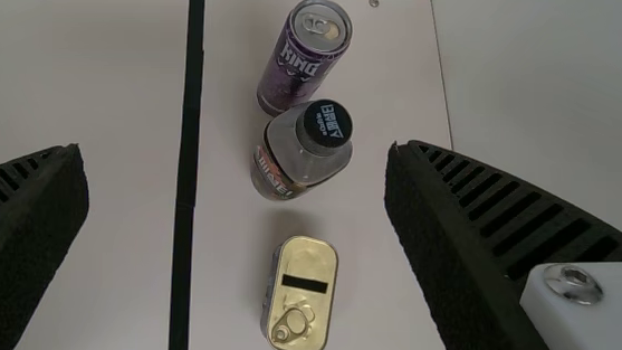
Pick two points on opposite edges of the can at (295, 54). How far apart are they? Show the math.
True size ≈ 5.3 cm
Edges: (276, 45), (328, 71)
Size in pixels = √((328 − 276)² + (71 − 45)²) = 58 px
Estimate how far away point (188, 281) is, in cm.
42.2
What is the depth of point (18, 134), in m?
0.435
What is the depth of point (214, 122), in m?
0.480
